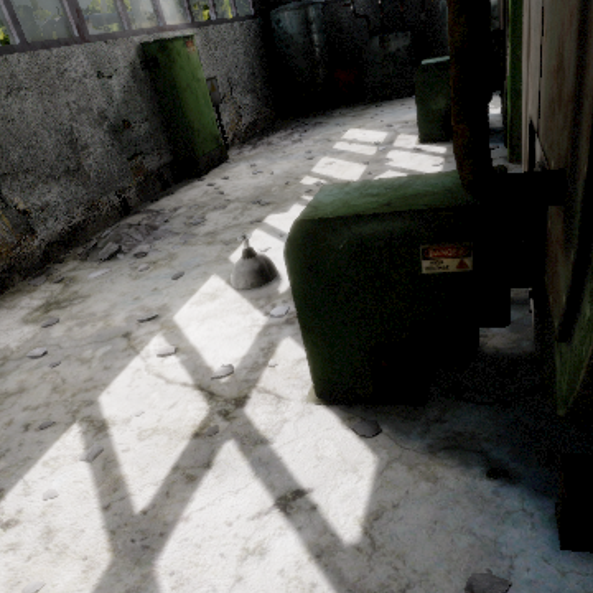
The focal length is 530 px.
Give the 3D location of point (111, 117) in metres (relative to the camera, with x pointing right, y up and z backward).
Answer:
(-3.11, 2.96, -9.54)

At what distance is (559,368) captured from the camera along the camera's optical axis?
2.36 metres

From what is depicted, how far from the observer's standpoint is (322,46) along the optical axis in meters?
15.7

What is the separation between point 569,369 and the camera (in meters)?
2.08

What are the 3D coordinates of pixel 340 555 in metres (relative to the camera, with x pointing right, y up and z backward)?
(0.22, -1.31, -2.52)

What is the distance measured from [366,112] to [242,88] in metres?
3.32

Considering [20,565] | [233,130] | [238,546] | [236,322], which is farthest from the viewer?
[233,130]

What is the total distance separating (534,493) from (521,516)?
176mm

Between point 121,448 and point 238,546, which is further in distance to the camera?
point 121,448

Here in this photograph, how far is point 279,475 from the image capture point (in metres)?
3.12

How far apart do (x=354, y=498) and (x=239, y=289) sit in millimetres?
3270

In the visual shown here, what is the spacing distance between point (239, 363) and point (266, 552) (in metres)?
1.95

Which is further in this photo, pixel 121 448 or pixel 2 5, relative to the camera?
pixel 2 5

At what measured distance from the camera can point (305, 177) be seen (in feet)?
31.6

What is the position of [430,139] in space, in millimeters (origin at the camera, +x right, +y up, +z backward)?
(2535, 2879, -10111)

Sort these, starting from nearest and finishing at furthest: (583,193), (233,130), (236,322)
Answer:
(583,193), (236,322), (233,130)

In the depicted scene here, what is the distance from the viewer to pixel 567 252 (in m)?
1.86

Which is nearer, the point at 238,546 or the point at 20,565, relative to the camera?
the point at 238,546

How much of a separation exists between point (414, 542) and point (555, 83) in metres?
2.16

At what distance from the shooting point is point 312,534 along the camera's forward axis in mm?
2673

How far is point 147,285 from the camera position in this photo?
6.41m

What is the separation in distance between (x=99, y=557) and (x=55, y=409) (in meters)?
1.80

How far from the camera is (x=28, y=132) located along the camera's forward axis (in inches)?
309
